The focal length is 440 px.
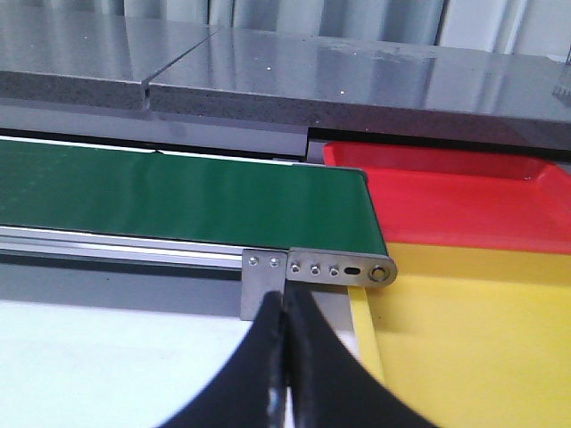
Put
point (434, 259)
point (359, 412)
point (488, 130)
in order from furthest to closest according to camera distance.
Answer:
point (488, 130), point (434, 259), point (359, 412)

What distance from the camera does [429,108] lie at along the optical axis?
0.579 m

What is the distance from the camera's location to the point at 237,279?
15.58 inches

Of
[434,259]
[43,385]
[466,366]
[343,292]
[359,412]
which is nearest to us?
[359,412]

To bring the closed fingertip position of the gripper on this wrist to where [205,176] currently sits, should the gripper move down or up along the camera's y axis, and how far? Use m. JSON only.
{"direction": "up", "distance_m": 0.058}

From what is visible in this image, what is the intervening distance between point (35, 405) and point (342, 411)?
28.6 cm

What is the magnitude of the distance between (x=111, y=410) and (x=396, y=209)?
1.196 feet

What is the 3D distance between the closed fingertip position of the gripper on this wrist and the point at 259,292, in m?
0.226

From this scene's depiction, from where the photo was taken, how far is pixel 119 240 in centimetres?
32.3

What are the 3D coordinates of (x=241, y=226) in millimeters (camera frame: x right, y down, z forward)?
(-37, 17, 345)

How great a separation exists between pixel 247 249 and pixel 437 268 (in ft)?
0.635

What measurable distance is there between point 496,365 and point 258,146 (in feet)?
1.370

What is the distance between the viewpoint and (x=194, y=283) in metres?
0.389

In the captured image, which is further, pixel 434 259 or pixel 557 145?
pixel 557 145

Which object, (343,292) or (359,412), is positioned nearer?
(359,412)

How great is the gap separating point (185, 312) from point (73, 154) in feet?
0.666

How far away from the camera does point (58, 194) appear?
36.5 centimetres

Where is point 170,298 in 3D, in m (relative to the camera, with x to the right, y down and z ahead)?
(-0.099, 0.079, 0.370)

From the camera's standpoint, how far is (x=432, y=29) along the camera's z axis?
46.27 inches

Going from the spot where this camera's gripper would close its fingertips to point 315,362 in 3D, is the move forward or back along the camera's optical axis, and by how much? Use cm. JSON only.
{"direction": "back", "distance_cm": 3.8}

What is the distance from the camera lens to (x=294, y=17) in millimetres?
1187

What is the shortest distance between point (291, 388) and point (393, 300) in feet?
0.989

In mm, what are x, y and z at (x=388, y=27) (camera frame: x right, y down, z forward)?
(271, -480, 1187)

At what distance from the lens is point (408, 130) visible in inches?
23.04

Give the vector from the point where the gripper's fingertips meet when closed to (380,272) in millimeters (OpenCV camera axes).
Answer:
(67, 18, 206)

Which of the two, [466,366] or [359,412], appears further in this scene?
[466,366]

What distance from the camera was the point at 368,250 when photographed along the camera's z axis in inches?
12.87
